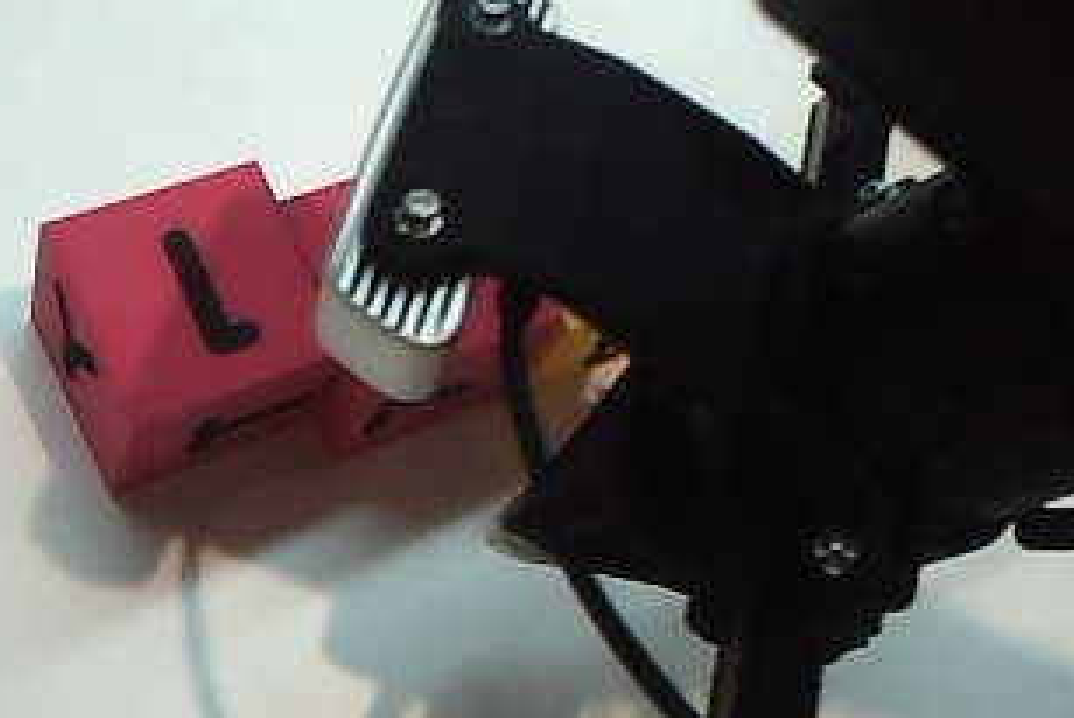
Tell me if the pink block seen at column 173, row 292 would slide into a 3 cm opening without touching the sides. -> No
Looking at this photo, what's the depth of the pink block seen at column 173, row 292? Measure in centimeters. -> Estimated at 32 cm.
